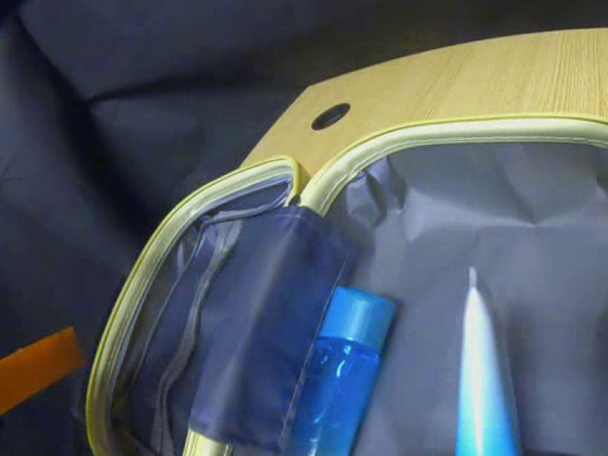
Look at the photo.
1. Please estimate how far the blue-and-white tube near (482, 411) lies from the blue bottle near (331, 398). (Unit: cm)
10.3 centimetres
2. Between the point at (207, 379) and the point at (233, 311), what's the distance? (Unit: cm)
4.3 centimetres
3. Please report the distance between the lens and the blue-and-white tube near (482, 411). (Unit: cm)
11.5 centimetres
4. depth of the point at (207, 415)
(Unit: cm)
17.8 centimetres
